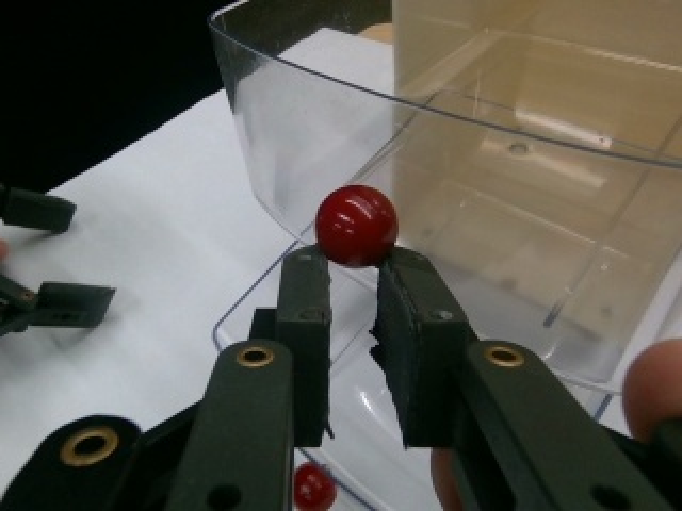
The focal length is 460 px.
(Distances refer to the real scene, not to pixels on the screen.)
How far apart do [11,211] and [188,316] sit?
0.461 ft

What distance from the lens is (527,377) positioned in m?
0.067

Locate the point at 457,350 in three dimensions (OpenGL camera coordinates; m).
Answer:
(0.019, -0.015, -0.076)

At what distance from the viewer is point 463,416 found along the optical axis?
0.075 metres

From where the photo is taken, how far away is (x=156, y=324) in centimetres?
25.5

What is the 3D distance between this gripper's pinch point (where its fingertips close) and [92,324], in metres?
0.198

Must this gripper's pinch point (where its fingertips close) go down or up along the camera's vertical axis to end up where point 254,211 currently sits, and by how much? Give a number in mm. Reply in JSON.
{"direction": "up", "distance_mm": 36}

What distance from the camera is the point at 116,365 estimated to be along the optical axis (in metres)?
0.239

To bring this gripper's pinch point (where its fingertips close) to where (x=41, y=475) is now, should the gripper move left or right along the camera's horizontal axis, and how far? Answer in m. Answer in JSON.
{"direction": "left", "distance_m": 0.037}

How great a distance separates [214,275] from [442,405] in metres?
0.219

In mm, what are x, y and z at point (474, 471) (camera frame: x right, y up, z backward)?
(20, -33, -72)

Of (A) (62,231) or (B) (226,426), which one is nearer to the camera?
(B) (226,426)

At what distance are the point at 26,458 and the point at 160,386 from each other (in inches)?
2.65

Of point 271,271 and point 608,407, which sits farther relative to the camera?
point 271,271

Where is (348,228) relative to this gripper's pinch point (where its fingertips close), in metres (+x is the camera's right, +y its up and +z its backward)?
(-0.001, 0.012, 0.014)

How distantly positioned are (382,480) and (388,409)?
0.101 feet

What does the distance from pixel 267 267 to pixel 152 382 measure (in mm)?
91

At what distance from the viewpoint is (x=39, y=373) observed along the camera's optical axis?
0.782 ft

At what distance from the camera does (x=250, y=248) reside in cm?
29.0

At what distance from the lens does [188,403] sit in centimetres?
22.2

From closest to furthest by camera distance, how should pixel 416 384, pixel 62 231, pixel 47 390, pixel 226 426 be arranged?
pixel 226 426 < pixel 416 384 < pixel 47 390 < pixel 62 231

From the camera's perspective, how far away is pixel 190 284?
27.3cm

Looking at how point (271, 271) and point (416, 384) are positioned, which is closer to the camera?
point (416, 384)

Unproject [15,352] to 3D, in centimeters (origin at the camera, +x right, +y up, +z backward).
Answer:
(-18.2, -5.4, -24.8)

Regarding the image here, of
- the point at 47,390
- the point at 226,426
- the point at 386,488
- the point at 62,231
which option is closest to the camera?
the point at 226,426

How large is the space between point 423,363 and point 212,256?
0.761 feet

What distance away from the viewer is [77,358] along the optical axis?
0.243 meters
